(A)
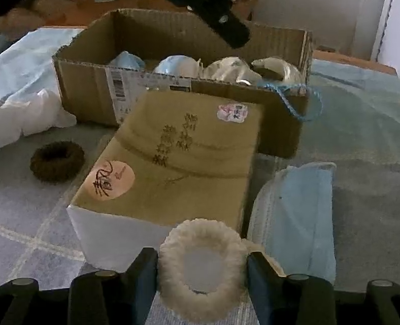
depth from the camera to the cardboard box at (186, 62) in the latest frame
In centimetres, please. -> 35.1 centimetres
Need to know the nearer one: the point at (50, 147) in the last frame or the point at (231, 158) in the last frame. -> the point at (231, 158) in the last frame
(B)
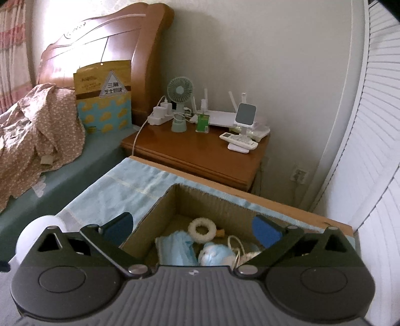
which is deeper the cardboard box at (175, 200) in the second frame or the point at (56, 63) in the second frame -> the point at (56, 63) in the second frame
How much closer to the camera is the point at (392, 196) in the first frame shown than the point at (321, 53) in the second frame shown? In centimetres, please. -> 21.4 centimetres
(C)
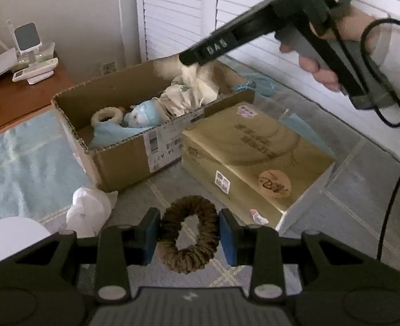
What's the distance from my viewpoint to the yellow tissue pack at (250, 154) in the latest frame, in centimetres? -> 24.2 centimetres
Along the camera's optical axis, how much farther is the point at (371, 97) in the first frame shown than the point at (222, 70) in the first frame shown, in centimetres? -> 5.2 centimetres
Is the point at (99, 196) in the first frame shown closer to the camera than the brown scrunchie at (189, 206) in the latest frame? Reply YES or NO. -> NO
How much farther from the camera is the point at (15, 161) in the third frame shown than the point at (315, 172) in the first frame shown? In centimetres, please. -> 5.3 centimetres
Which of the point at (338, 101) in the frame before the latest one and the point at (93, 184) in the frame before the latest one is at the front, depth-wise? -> the point at (93, 184) in the frame before the latest one
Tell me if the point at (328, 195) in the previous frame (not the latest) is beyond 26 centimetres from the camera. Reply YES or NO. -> YES
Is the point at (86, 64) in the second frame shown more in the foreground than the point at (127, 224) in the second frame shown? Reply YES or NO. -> NO
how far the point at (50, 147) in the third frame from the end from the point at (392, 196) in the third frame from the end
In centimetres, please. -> 29.0 centimetres
